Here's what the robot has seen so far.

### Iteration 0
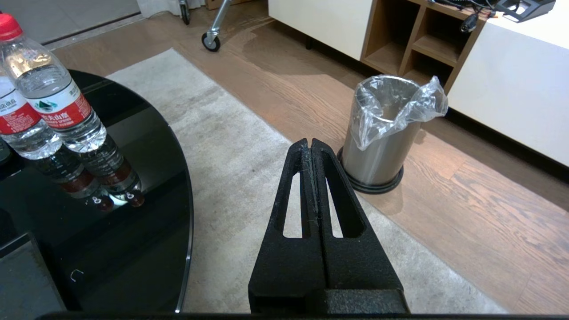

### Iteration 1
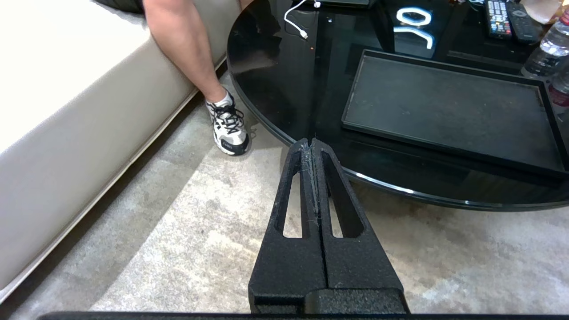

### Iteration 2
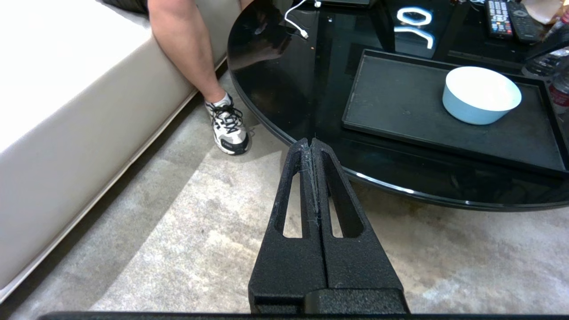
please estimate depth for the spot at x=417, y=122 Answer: 1.7 ft
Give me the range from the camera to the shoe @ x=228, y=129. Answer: 3.2 ft
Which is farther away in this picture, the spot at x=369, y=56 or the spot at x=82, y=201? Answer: The spot at x=82, y=201
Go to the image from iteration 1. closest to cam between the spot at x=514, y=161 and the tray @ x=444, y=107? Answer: The spot at x=514, y=161
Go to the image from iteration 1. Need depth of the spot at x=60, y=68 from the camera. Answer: 2.3 ft
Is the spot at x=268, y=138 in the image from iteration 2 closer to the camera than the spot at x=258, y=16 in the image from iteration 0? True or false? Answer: True
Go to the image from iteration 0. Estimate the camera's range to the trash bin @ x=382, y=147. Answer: 2.6 ft
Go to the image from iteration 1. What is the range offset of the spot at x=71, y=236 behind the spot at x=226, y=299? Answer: 0.4 ft
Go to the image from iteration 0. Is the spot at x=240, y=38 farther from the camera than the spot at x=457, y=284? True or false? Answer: True
